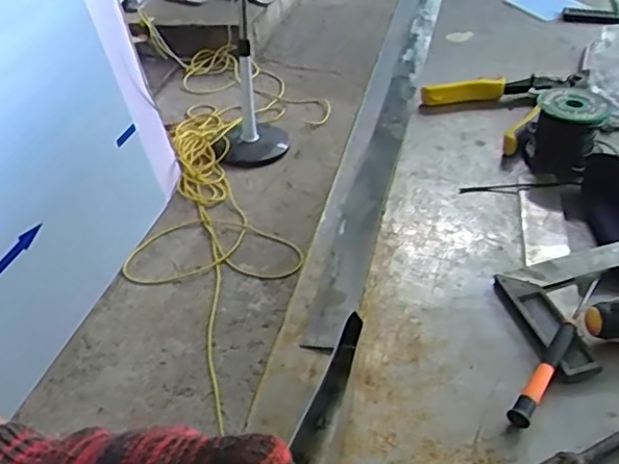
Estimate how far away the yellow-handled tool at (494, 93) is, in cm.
77.4
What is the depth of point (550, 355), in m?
0.454
